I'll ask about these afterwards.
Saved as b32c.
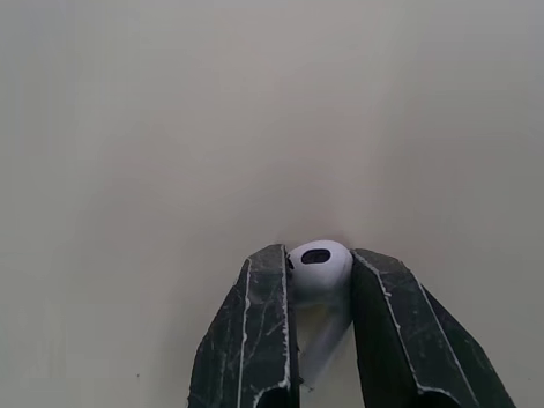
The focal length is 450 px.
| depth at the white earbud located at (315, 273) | 3.6 in |
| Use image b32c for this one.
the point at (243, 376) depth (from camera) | 2.3 in |
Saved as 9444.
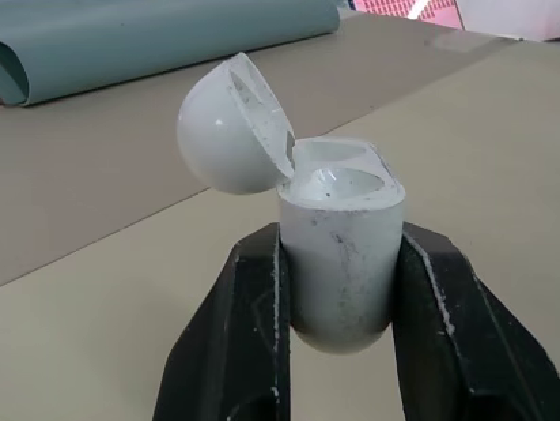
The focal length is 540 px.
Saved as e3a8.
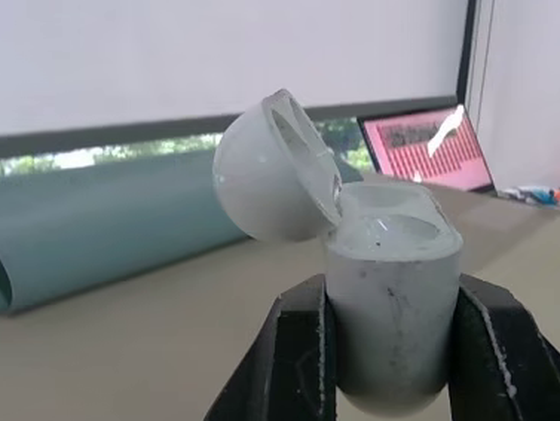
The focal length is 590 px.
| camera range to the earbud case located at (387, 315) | 3.1 in |
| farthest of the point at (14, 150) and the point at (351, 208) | the point at (14, 150) |
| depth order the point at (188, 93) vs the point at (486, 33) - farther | the point at (486, 33) |
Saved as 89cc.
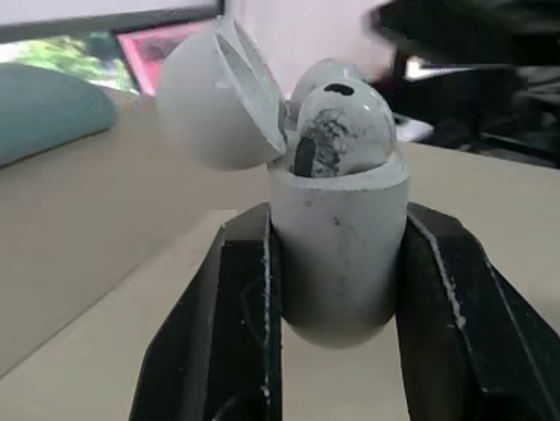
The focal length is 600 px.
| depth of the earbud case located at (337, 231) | 3.1 in |
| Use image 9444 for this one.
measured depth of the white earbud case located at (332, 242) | 3.1 in |
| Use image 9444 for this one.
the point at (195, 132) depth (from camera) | 3.2 in |
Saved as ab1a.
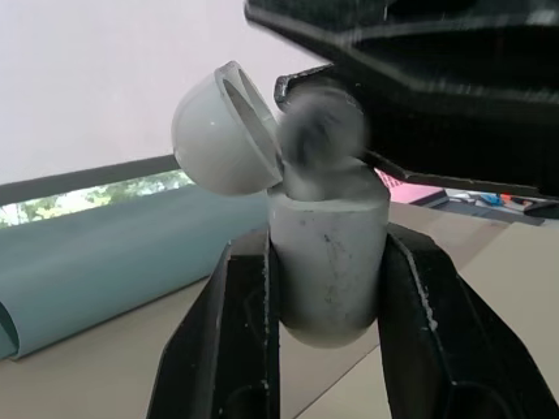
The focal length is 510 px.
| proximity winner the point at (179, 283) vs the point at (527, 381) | the point at (527, 381) |
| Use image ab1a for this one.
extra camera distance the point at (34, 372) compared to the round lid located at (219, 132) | 10.5 in |
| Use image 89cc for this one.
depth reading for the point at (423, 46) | 5.5 in |
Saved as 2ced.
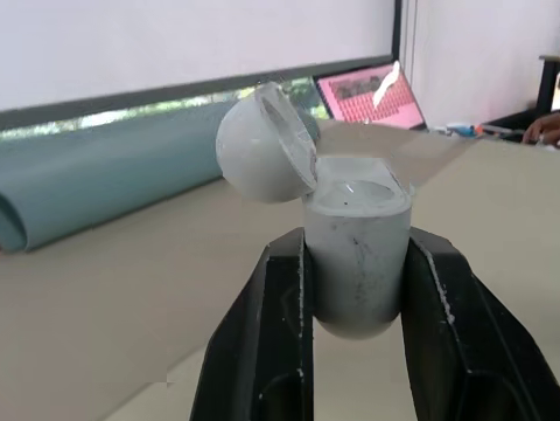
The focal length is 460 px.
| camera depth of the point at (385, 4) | 48.2 in |
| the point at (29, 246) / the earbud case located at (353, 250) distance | 13.4 in |
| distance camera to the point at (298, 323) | 2.5 in |
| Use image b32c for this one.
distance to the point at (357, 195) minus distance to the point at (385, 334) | 1.3 in |
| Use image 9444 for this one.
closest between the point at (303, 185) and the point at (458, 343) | the point at (458, 343) |
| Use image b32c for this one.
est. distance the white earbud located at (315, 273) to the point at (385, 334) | 1.0 in |
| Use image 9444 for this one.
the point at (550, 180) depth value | 12.0 in |
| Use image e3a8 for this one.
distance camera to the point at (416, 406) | 3.3 in |
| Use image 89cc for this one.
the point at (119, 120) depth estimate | 24.2 in |
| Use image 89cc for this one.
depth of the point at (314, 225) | 3.1 in |
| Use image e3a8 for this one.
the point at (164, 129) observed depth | 34.3 in |
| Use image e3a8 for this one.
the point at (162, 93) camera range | 34.0 in |
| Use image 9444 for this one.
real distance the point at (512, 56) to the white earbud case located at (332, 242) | 22.2 in |
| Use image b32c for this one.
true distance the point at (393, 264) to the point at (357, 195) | 0.9 in |
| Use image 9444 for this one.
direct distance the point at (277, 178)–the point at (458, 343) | 1.4 in |
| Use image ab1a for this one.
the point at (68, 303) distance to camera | 14.9 in |
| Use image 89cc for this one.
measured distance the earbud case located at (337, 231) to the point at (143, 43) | 38.0 in |
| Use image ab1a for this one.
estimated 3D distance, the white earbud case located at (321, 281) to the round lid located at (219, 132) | 1.1 in |
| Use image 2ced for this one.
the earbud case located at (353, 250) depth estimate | 3.1 in |
